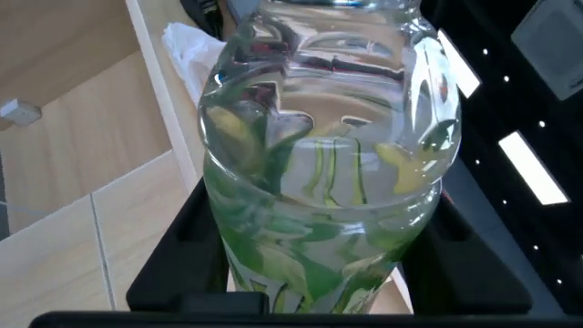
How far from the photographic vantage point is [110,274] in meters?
0.351

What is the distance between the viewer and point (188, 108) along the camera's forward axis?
45.4cm

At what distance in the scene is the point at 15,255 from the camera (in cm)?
39.2

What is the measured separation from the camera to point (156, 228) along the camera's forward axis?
0.355m

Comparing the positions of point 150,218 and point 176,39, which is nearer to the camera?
point 150,218

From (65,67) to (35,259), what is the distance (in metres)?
0.941

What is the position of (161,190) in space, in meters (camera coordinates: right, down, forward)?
(-0.162, 0.036, 0.368)

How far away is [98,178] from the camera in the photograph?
1016mm

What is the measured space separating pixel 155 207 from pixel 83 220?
10.6cm

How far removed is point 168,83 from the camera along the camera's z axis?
42.8 centimetres

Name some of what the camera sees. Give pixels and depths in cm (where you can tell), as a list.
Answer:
- green bottle [328,182]
- bag [191,41]: 52.5 cm

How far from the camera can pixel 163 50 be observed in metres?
0.469

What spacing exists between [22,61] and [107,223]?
3.195 ft

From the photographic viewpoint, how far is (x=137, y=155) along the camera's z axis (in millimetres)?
1015

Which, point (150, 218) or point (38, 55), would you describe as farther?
point (38, 55)

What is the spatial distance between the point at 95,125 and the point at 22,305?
0.886 m

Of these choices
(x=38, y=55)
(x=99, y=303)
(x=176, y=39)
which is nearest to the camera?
(x=99, y=303)

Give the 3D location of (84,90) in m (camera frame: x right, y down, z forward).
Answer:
(-0.818, -0.278, 1.163)
